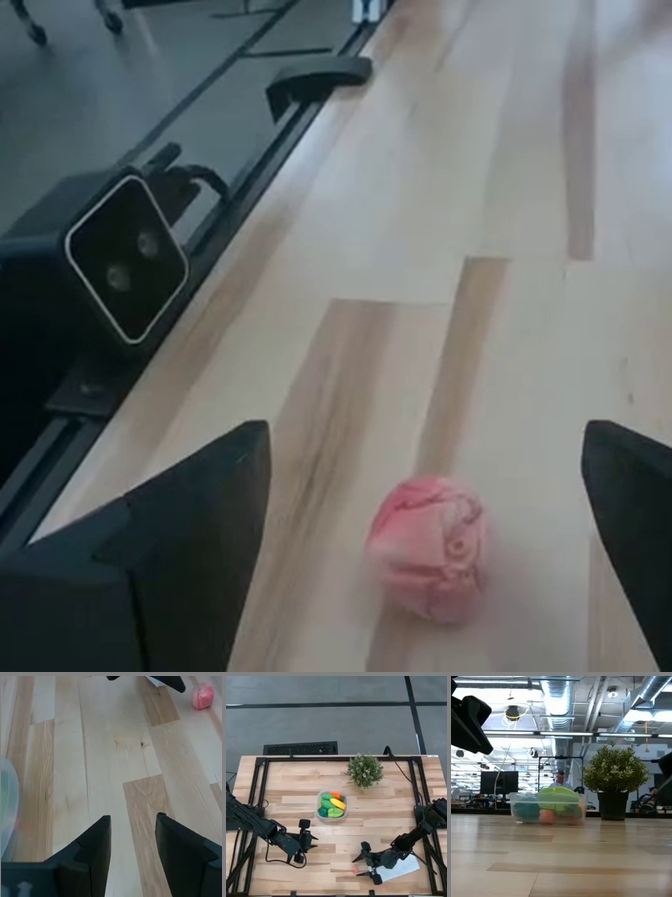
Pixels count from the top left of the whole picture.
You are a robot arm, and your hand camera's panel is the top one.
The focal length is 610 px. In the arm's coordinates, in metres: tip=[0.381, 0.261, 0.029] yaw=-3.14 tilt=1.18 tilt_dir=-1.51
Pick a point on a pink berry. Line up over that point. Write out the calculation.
Pink berry: at (428, 547)
Going straight down, the gripper lands at: (439, 505)
Offset right in the picture ≈ -0.003 m
Offset up in the picture ≈ -0.009 m
Picture right, in the arm's axes = (cos(yaw), sin(yaw)) = (cos(-3.14), sin(-3.14)) = (-1.000, -0.002)
Picture up, in the arm's axes = (-sin(yaw), cos(yaw)) = (0.002, -1.000)
Move = offset right * picture right + offset up * picture up = -0.003 * (-1.000, -0.002) + (-0.009) * (0.002, -1.000) = (0.003, 0.009) m
New position = tip + move = (0.381, 0.261) + (0.003, 0.009) = (0.384, 0.270) m
Distance to move = sqrt(0.003^2 + 0.009^2) = 0.009 m
Lined up already (within 0.02 m)? 0.009 < 0.02, so yes
